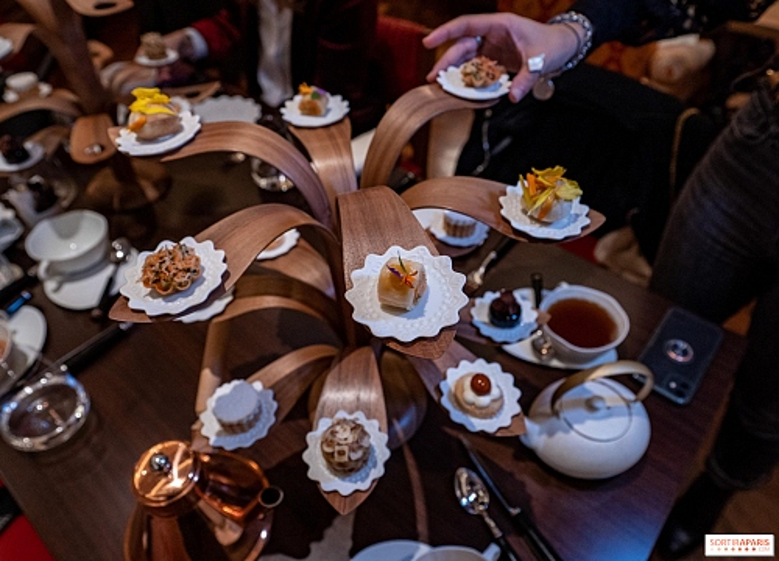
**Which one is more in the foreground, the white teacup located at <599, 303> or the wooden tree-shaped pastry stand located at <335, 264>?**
wooden tree-shaped pastry stand

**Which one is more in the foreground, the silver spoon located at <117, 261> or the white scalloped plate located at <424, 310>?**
white scalloped plate

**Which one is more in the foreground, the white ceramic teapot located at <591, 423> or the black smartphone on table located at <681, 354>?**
white ceramic teapot

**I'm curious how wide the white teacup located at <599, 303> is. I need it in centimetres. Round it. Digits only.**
10

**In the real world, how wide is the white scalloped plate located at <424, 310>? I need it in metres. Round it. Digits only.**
0.09

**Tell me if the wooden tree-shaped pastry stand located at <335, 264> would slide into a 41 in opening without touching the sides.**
Yes.

